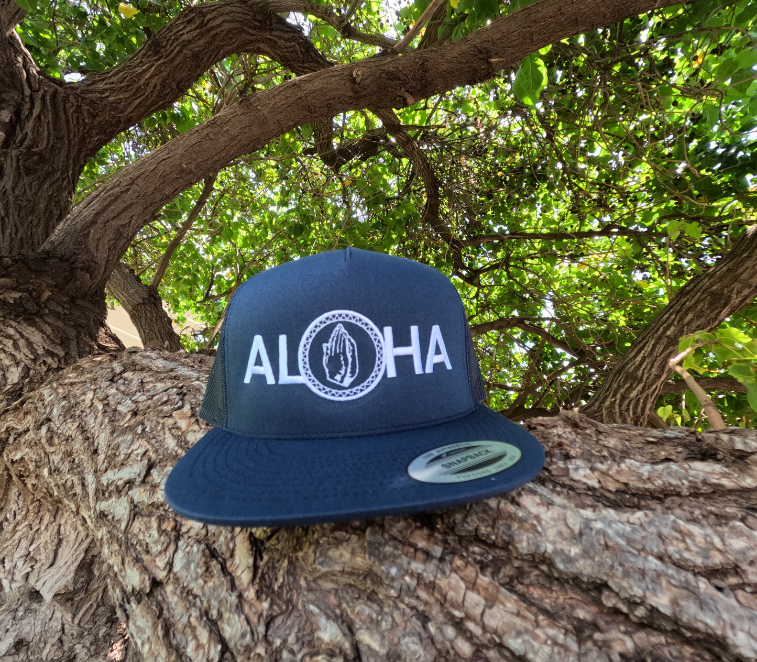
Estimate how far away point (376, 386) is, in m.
0.27
